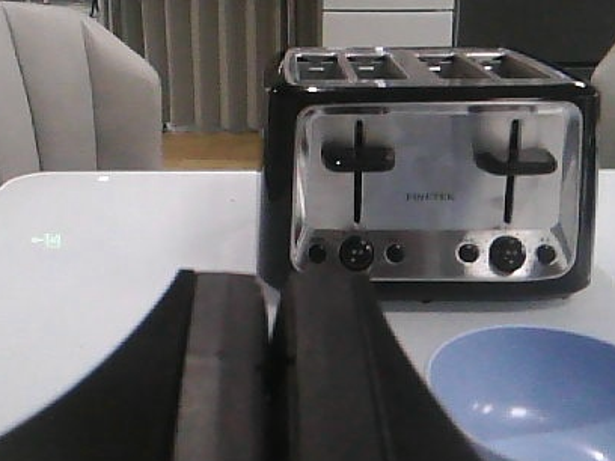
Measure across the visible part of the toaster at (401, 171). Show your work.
Physical span ≈ 25.3 cm
Edges: (263, 168), (596, 176)
Apparent span = √((596 − 263)² + (176 − 168)²) = 333 px
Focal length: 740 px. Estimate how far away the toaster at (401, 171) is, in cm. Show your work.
Distance from the camera = focal length × physical span / apparent span = 740 × 25.3 / 333 = 56.2 cm
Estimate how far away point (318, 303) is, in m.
0.104
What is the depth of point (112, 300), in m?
0.603
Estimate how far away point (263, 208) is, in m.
0.585
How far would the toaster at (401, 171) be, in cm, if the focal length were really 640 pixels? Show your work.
Distance from the camera = focal length × physical span / apparent span = 640 × 25.3 / 333 = 48.6 cm
